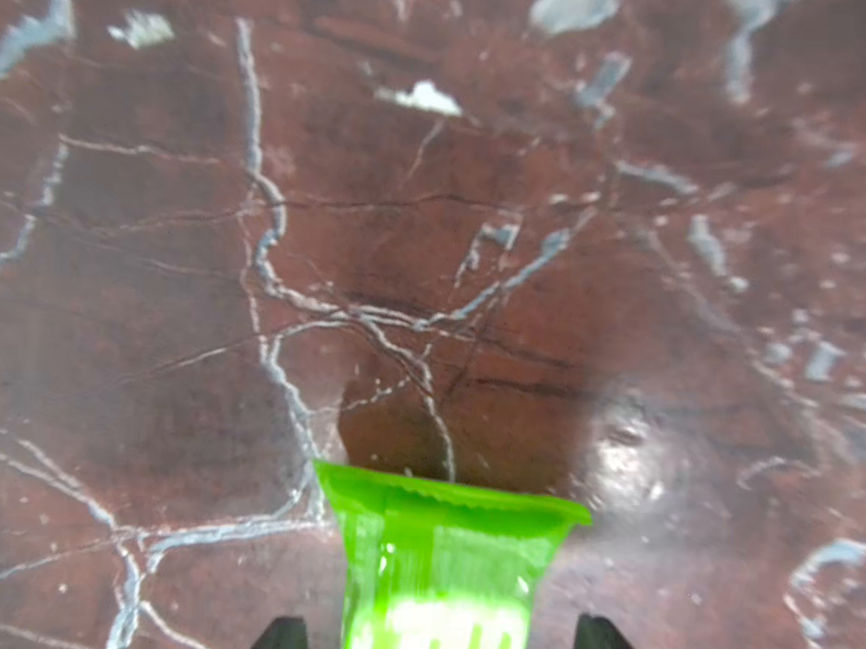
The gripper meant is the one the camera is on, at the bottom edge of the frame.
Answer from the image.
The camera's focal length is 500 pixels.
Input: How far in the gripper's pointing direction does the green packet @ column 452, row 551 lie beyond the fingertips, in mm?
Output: 9 mm
